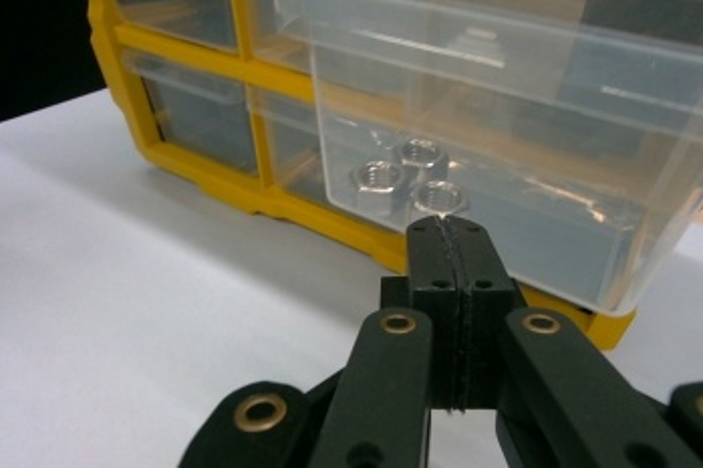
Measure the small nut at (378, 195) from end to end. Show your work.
Actual size ≈ 1.9 cm
Edge pixels: (378, 162), (378, 214)
Size in the image = 214 - 162 = 52 px
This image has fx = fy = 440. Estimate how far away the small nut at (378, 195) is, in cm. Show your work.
Depth = focal length × actual size / size in the image = 440 × 1.9 / 52 = 16.1 cm
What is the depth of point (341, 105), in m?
0.142
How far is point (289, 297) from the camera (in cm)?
28.0
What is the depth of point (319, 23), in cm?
11.3
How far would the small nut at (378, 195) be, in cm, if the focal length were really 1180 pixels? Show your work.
Depth = focal length × actual size / size in the image = 1180 × 1.9 / 52 = 43.1 cm
